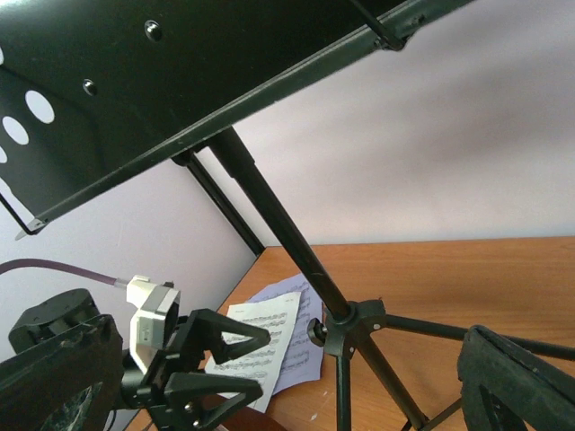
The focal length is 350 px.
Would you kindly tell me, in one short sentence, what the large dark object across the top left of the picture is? It is the desk of a black music stand.
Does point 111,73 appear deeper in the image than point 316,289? no
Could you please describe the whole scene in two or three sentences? A black music stand stands on a wooden surface in front of pale walls, with its dark desk filling the upper left of the picture. Sheets of printed music lie on the wood behind a black robotic gripper with a white module and a cable. Dark fingers, probably those of the gripper carrying the camera, show at the lower left and lower right edges.
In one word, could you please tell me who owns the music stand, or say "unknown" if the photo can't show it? Unknown
